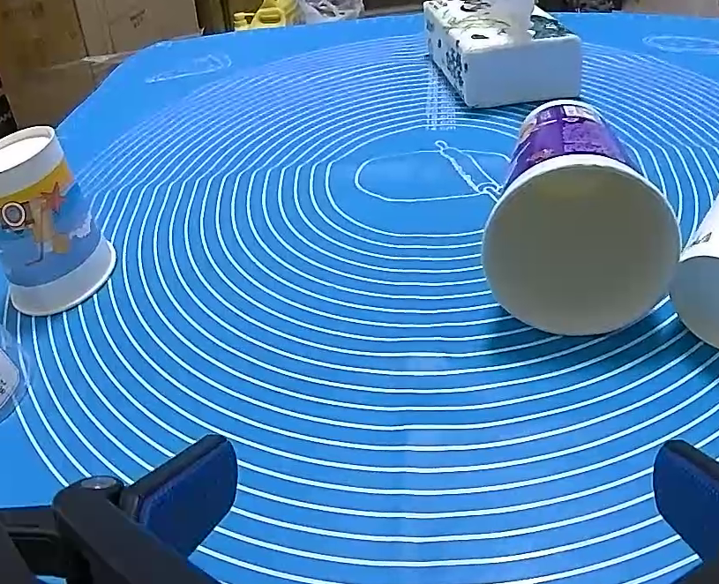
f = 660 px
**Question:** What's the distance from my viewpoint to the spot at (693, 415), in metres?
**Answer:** 0.235 metres

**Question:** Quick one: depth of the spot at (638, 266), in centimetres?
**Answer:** 25.3 centimetres

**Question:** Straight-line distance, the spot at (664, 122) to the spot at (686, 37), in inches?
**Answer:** 8.4 inches

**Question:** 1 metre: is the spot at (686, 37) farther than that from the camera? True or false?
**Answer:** False

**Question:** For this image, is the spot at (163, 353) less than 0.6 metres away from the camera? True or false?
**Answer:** True

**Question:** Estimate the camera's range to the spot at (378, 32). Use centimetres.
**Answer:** 62.6 centimetres

